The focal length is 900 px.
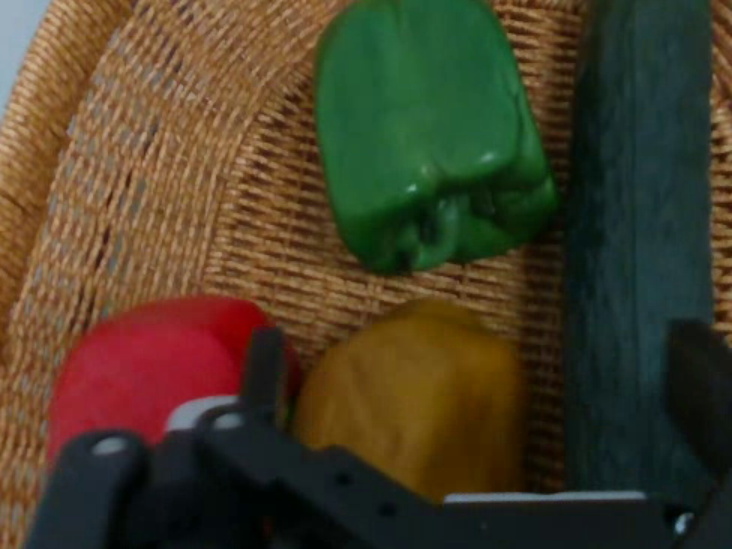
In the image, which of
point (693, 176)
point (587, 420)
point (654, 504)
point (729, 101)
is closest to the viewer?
point (654, 504)

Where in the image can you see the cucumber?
(641,192)

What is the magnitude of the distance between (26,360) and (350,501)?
18.5 centimetres

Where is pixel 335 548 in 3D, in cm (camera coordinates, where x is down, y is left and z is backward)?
(3.3, 0.4, -11.1)

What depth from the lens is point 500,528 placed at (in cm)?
11.7

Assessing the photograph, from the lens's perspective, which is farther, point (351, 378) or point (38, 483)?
point (38, 483)

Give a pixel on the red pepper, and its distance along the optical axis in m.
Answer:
[137,372], 0.235 m

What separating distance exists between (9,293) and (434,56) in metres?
0.140

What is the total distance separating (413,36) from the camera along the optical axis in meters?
0.257

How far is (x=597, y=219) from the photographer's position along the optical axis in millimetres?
250

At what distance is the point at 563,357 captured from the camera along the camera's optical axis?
246 millimetres

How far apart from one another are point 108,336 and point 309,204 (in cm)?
9.5

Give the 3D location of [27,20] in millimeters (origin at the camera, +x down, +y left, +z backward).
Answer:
(-103, 136, -361)

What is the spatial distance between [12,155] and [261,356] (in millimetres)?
132

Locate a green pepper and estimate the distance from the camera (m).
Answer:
(431,119), 0.248 m

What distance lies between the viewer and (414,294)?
29.5 cm

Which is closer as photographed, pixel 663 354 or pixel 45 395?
pixel 663 354

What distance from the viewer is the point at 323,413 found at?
24.1 cm

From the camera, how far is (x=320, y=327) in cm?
29.7

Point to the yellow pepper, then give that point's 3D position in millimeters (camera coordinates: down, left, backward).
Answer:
[420, 393], at (30, -14, -233)

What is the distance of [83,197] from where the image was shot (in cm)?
28.5
